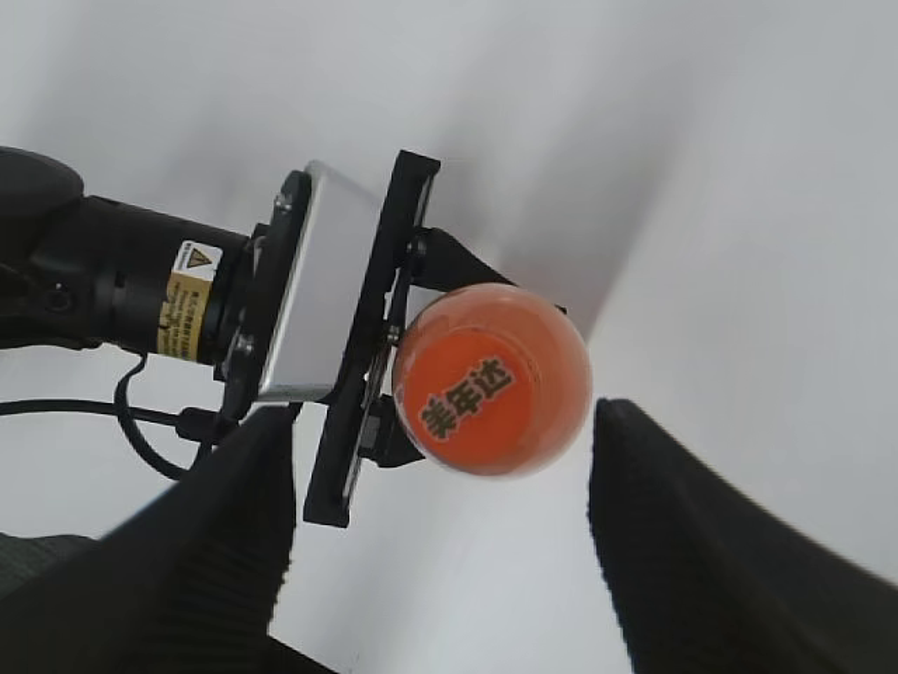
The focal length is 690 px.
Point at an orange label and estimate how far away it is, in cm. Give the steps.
Position in the image: (466, 403)
Endpoints: (409, 365), (527, 429)
Apparent span = sqrt((527 - 409)^2 + (429 - 365)^2) = 134 px
Real span: about 3.0 cm
Distance from the camera = focal length * real span / apparent span = 690 * 3.0 / 134 = 15.4 cm
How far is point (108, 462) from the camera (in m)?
0.418
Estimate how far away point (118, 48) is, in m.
0.432
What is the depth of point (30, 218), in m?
0.245
